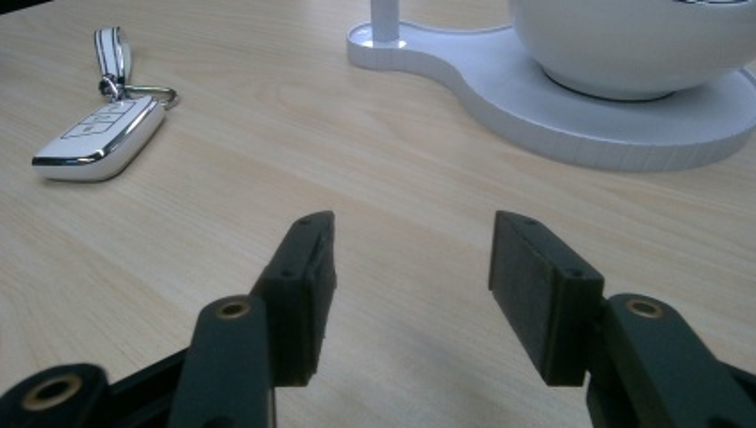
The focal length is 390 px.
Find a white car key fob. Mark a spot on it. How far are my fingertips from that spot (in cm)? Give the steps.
Where the fingertips would meet: pixel (407, 236), depth: about 11.2 cm
White car key fob: pixel (90, 154), depth: about 19.6 cm
Forward = object depth - fingertip depth = 19.6 - 11.2 = 8.4 cm
Right of the fingertips: about -15.5 cm
Down from the fingertips: about -3.7 cm
Distance = sqrt(forward^2 + right^2 + down^2) = sqrt(8.4^2 + (-15.5)^2 + (-3.7)^2) = 18.0 cm
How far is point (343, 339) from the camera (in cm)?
13.4
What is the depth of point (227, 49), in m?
0.324
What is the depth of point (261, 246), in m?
0.165
